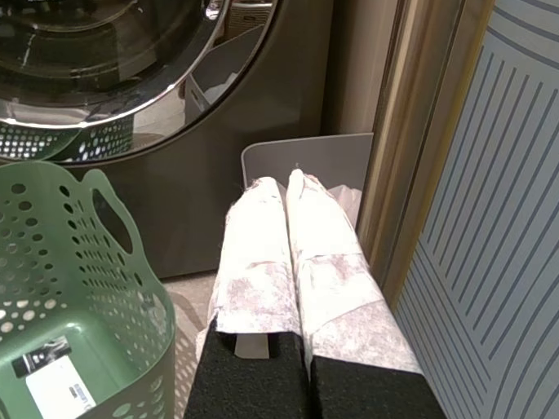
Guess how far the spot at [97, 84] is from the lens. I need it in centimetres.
64.3
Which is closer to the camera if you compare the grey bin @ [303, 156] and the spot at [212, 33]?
spot at [212, 33]
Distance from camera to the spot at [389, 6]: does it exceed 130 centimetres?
no
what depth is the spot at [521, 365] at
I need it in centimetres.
31.3
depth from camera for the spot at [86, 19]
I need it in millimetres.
588
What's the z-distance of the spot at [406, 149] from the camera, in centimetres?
27.1
